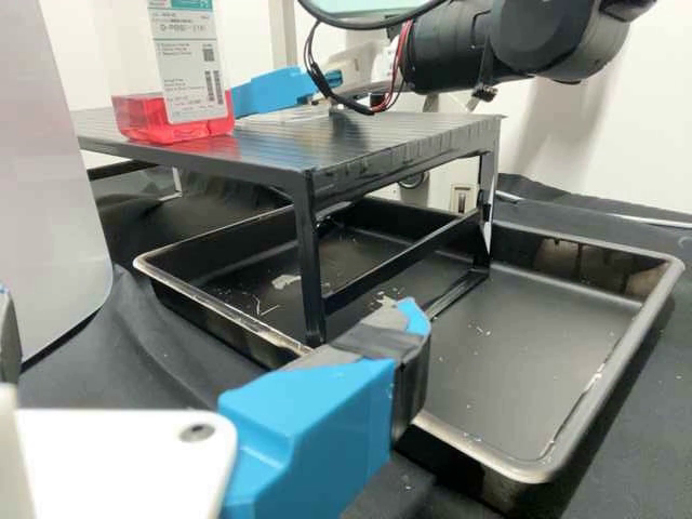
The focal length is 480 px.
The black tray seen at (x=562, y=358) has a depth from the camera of 0.347 meters.
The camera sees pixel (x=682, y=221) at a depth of 0.584 meters.
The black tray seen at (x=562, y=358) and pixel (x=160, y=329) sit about 0.294 meters from each other.
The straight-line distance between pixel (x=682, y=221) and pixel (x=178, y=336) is 0.580 meters.
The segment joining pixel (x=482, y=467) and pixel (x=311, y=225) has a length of 0.143 meters.
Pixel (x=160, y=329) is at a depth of 0.364 meters.
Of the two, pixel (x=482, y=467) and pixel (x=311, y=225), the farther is pixel (x=311, y=225).
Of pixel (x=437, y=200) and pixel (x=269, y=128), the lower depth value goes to pixel (x=269, y=128).
